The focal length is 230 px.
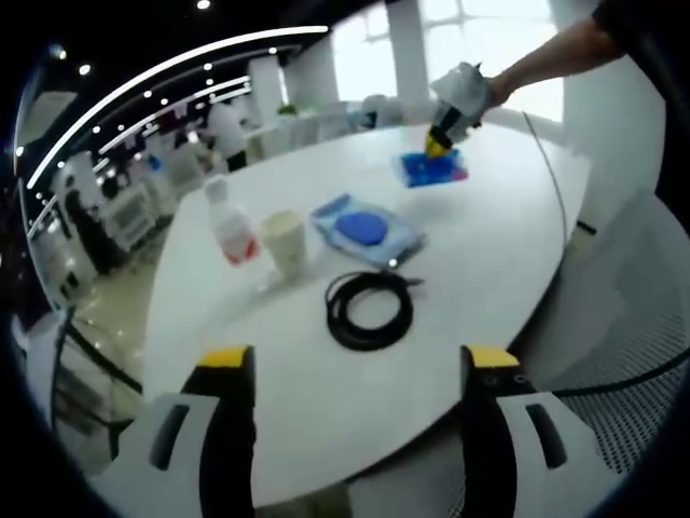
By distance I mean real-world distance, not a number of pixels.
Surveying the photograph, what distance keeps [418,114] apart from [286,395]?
1.895 meters

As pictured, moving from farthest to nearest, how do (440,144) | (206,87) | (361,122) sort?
(206,87) → (361,122) → (440,144)

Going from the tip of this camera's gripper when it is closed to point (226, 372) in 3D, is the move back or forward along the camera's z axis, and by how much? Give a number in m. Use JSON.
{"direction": "back", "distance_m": 0.043}

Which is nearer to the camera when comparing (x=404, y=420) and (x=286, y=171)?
(x=404, y=420)

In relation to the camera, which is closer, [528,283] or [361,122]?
[528,283]

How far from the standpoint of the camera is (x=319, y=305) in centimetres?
29.3

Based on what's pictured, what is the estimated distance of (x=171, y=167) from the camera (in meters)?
1.725

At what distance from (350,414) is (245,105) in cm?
629.8

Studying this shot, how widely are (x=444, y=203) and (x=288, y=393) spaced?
45.4 centimetres

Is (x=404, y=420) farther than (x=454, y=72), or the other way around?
(x=454, y=72)

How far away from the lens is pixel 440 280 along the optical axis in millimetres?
300

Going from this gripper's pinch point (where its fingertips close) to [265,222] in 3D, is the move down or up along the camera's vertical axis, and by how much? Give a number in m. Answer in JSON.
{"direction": "up", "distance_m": 0.095}

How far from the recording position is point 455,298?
0.272 metres

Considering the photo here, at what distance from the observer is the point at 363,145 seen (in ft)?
3.151

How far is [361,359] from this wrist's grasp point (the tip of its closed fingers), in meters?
0.120

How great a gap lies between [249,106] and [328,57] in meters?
2.304

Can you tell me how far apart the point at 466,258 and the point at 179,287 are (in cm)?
51.9

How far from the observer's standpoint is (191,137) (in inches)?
84.79

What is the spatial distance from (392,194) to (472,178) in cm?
25.9

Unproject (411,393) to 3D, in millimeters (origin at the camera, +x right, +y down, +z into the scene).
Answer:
(55, 136, 188)

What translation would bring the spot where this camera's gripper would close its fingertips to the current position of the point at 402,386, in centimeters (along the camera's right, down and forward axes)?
(5.0, 8.1, 7.1)

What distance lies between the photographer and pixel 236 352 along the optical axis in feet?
0.319

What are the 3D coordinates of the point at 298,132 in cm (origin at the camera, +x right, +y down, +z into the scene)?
(-41.0, -88.0, 146.3)

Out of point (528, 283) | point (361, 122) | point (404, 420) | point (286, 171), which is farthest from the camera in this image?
point (361, 122)

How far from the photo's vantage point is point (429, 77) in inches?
87.94

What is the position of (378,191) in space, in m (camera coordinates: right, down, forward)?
(0.059, -0.151, 0.543)

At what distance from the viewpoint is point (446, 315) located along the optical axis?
25.4 centimetres
